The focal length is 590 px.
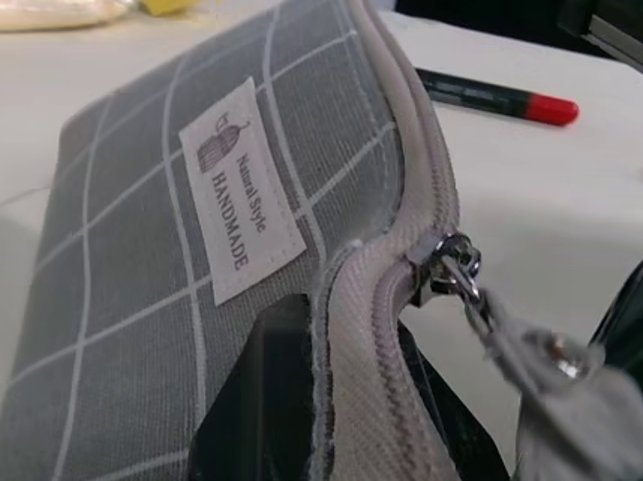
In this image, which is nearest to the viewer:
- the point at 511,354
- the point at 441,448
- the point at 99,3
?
the point at 441,448

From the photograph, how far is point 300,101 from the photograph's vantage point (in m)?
0.136

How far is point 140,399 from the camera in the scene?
0.364ft

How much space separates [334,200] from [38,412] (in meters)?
0.084

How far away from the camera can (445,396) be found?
6.7 centimetres

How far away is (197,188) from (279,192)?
2.9 centimetres

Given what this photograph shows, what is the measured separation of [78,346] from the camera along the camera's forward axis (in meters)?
0.137

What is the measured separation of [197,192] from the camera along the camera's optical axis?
14.4cm

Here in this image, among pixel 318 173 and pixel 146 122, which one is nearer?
pixel 318 173

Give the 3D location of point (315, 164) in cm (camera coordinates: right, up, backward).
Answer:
(-0.1, 1.5, -12.2)

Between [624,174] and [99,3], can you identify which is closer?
[624,174]

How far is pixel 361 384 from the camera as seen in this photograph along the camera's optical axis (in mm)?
65

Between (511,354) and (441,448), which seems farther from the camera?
(511,354)

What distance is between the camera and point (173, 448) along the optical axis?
0.097 meters

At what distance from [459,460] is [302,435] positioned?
0.017 meters

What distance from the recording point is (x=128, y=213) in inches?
6.22

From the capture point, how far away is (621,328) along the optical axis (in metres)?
0.086

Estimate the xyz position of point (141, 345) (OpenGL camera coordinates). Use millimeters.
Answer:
(-38, -22, -122)

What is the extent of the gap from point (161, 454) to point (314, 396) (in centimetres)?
4.7

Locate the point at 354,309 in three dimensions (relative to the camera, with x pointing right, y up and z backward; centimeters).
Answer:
(0.4, -0.8, -7.2)

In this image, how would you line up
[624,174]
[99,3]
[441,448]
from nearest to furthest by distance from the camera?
[441,448] < [624,174] < [99,3]

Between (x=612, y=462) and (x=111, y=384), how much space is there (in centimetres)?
9.1
